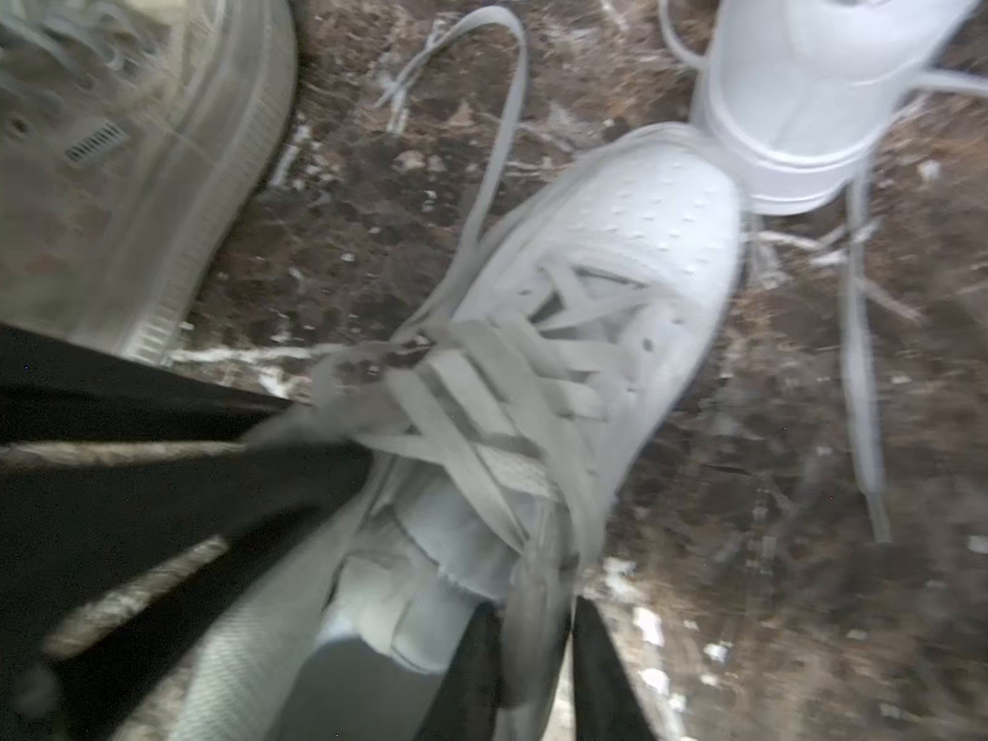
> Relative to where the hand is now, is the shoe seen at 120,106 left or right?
Left, I think.
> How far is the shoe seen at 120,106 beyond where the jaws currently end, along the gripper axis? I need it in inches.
Approx. 5.8 inches.
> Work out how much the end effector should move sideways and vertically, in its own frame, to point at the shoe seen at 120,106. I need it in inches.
Go 7.2 inches left and 4.2 inches up.
